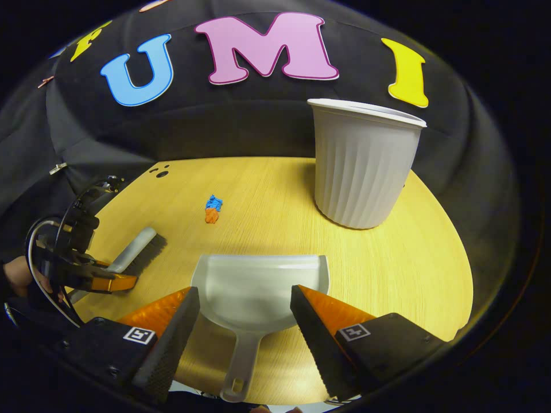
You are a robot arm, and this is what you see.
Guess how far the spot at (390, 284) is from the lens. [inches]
The camera is 9.6 inches from the spot at (390, 284).

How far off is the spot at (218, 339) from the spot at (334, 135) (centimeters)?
Best guess: 38.0 centimeters.

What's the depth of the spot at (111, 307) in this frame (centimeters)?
Roughly 18.2 centimeters.

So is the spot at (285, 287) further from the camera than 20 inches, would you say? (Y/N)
N

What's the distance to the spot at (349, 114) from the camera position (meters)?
0.213 meters, roughly.

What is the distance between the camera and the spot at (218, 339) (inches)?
Looks like 7.2 inches.

